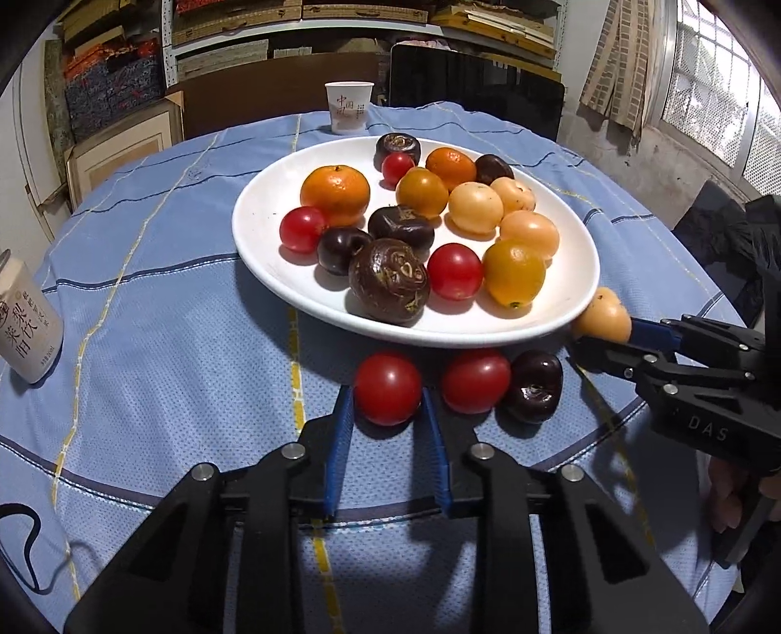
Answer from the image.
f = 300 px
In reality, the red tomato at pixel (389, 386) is 1.0 inches wide.
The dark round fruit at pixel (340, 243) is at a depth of 5.8 inches.
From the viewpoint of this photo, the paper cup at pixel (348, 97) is 13.3 inches away.
